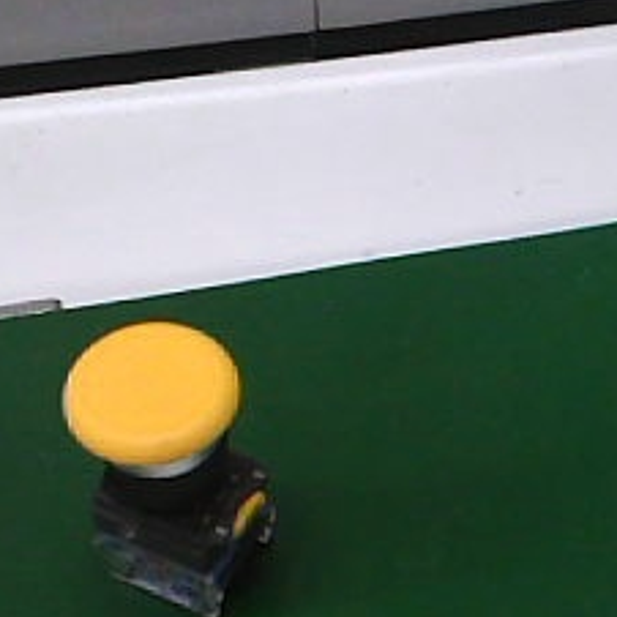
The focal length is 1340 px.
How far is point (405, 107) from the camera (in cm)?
56.0
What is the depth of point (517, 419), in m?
0.379
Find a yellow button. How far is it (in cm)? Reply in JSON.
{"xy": [151, 394], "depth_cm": 29.2}
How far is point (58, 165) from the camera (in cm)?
53.9
